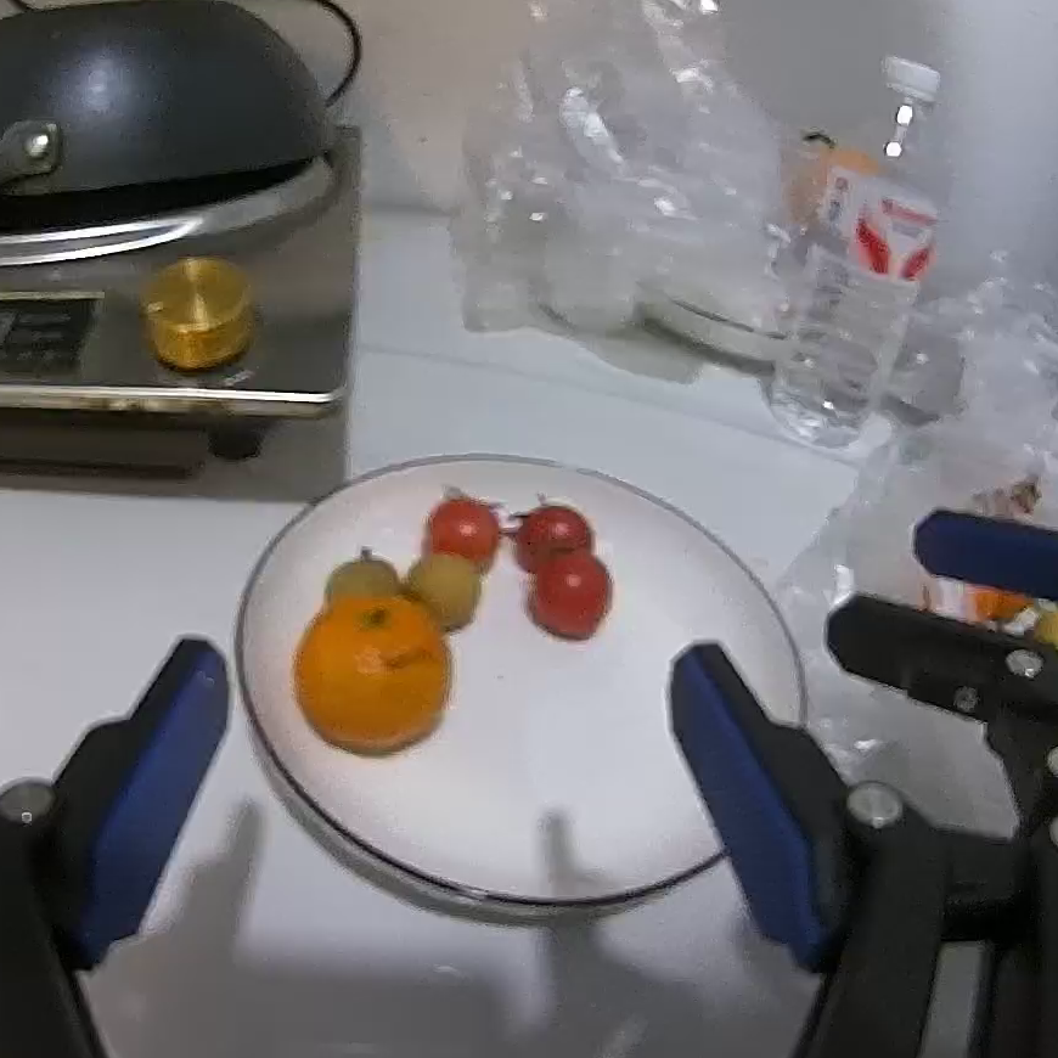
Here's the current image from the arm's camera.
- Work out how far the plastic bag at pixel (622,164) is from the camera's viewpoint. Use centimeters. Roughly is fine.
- 37 centimeters
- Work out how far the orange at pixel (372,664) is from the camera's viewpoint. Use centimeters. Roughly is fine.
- 19 centimeters
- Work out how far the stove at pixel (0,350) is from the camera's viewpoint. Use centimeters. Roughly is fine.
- 25 centimeters
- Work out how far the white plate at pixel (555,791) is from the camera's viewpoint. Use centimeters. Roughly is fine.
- 20 centimeters
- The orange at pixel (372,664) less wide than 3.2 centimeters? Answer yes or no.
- no
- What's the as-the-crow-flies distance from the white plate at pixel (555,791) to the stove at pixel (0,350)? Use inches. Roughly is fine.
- 10 inches
